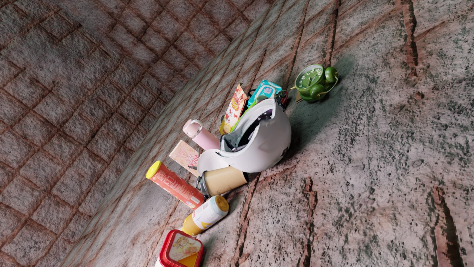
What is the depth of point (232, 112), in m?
1.304
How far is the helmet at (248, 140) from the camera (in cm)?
99.4
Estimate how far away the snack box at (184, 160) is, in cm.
138.4
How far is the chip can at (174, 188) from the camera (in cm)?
119.1
